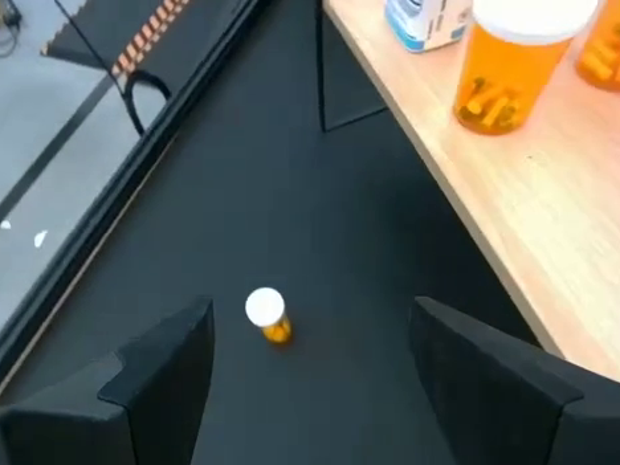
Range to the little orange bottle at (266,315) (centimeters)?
Depth: 29.3 centimetres.

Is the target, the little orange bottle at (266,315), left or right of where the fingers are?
My answer: left.

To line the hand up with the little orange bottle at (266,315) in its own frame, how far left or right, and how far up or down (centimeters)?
You'd move 1.3 centimetres to the left and 9.2 centimetres down.

